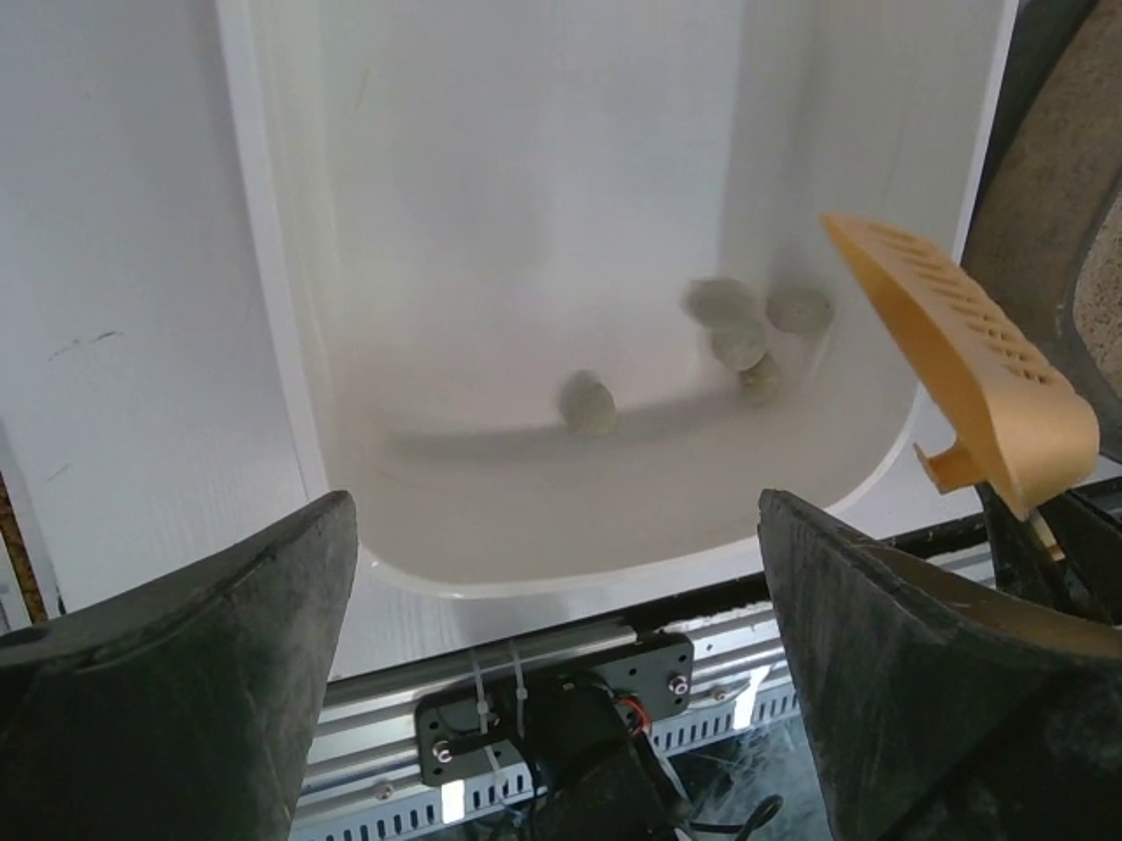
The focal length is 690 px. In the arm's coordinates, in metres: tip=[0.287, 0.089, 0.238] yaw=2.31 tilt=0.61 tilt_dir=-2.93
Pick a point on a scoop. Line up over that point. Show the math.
Scoop: at (956, 358)
Where the gripper would land: (415, 316)
Offset right in the picture ≈ 0.117 m
Offset up in the picture ≈ 0.020 m, ignoring height (the point only appears below the landing spot because of the viewpoint)
Picture right, in the arm's axes = (cos(yaw), sin(yaw)) = (cos(2.31), sin(2.31)) = (-0.674, 0.739)
Picture up, in the arm's axes = (-sin(yaw), cos(yaw)) = (-0.739, -0.674)
Move = offset right × picture right + offset up × picture up = 0.117 × (-0.674, 0.739) + 0.020 × (-0.739, -0.674) = (-0.094, 0.073) m
Target = tip + move = (0.287, 0.089) + (-0.094, 0.073) = (0.193, 0.162) m
Distance to move = √((-0.094)² + 0.073²) = 0.119 m
Lined up before moving (within 0.02 m)? 0.119 ≥ 0.02, so no
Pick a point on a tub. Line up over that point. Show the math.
Tub: at (283, 351)
Where the gripper would land: (415, 316)
Offset right in the picture ≈ -0.059 m
Offset up in the picture ≈ 0.009 m, ignoring height (the point only appears below the landing spot because of the viewpoint)
Picture right, in the arm's axes = (cos(yaw), sin(yaw)) = (cos(2.31), sin(2.31)) = (-0.674, 0.739)
Picture up, in the arm's axes = (-sin(yaw), cos(yaw)) = (-0.739, -0.674)
Move = offset right × picture right + offset up × picture up = -0.059 × (-0.674, 0.739) + 0.009 × (-0.739, -0.674) = (0.033, -0.050) m
Target = tip + move = (0.287, 0.089) + (0.033, -0.050) = (0.320, 0.039) m
Distance to move = √(0.033² + (-0.050)²) = 0.060 m
Lined up before moving (within 0.02 m)? 0.060 ≥ 0.02, so no
